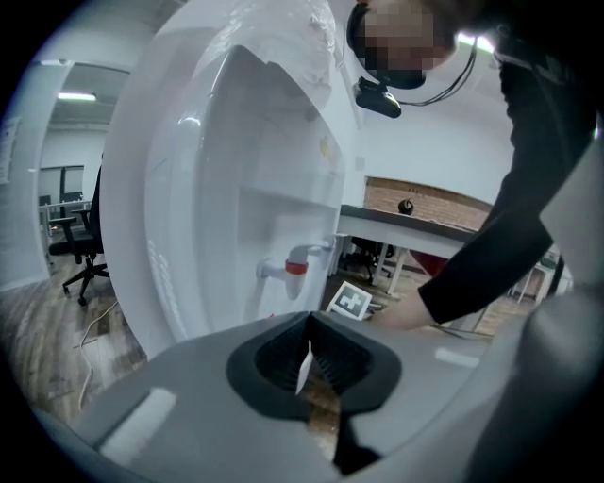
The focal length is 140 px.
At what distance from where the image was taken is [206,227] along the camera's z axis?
69mm

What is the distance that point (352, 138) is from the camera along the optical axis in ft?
4.896

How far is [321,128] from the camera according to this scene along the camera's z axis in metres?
0.137

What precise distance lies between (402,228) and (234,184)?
1.095 feet

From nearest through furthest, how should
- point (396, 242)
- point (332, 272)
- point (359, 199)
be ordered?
point (396, 242), point (332, 272), point (359, 199)

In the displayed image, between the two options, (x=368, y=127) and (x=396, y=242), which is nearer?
(x=396, y=242)

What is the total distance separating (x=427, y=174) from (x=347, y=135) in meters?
1.369

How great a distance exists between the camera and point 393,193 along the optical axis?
1983 mm

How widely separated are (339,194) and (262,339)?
0.267 metres

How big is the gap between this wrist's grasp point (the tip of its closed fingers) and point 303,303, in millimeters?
232

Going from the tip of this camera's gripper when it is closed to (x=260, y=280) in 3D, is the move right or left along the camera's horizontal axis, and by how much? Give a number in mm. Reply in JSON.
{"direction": "left", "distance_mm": 61}

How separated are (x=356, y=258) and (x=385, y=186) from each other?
1.242 meters

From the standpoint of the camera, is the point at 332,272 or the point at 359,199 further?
the point at 359,199

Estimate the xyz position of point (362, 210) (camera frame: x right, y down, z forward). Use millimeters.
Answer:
(133, -71, 309)

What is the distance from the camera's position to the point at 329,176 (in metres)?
0.198

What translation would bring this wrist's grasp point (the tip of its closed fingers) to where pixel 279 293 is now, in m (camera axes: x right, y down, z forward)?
(-0.047, 0.029, 0.102)

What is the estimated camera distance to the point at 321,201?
19.5 centimetres

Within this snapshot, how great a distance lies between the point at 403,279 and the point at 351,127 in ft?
6.680

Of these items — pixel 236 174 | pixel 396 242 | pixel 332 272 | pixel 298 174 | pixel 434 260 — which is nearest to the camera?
pixel 236 174

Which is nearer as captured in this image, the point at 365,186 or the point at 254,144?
the point at 254,144

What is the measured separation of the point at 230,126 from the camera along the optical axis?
5.6 cm

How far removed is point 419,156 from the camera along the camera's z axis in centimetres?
155.9

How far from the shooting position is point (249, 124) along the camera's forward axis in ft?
0.213

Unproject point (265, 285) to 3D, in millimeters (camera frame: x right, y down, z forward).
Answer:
(-50, 57, 175)

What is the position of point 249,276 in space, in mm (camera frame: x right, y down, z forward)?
(-58, 38, 142)

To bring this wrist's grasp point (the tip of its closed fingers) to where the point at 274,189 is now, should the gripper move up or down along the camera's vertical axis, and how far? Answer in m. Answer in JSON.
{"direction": "up", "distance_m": 0.093}

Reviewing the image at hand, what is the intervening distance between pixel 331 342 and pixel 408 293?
178.1cm
